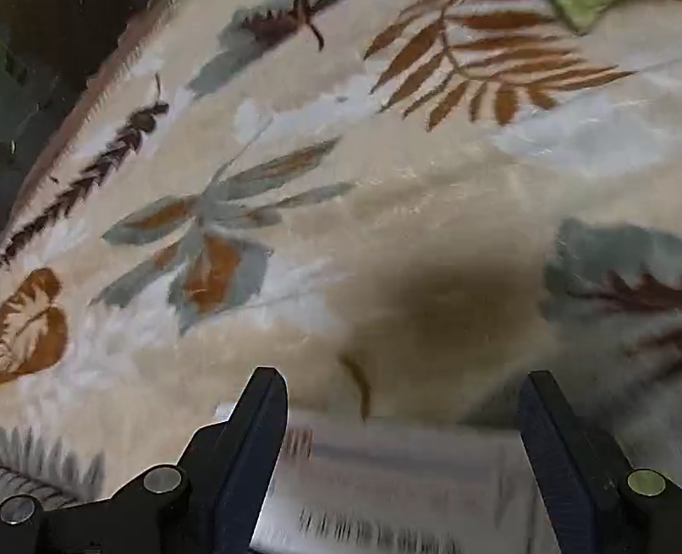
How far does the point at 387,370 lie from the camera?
7.31 inches

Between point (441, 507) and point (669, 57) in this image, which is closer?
point (441, 507)

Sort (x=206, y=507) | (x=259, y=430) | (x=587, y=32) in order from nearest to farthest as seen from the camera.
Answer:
(x=206, y=507) < (x=259, y=430) < (x=587, y=32)

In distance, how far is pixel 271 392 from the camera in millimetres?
110

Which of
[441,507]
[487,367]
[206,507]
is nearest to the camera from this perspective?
[206,507]

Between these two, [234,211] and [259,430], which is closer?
[259,430]

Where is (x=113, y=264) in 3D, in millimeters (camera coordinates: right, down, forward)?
(-144, -6, 306)

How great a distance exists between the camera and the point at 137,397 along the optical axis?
0.237 m

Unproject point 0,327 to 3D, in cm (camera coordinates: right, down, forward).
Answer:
(-27.8, 4.5, 35.5)

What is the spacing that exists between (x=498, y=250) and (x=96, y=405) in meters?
0.217

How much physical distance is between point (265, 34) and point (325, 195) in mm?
182

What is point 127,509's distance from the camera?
0.072 metres

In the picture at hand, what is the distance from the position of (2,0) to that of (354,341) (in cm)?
86.9

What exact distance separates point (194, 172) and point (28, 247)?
0.205 meters

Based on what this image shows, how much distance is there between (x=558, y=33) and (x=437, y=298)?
15.6 centimetres

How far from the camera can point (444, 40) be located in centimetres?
25.7

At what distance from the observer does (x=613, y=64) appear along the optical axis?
20.3cm

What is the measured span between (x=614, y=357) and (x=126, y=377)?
0.223 m

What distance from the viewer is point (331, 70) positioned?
0.957 feet

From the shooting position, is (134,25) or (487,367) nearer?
(487,367)

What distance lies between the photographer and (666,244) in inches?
6.14

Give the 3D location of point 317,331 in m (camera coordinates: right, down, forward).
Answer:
(-0.009, 0.021, 0.206)

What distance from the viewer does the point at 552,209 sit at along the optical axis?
0.602 ft
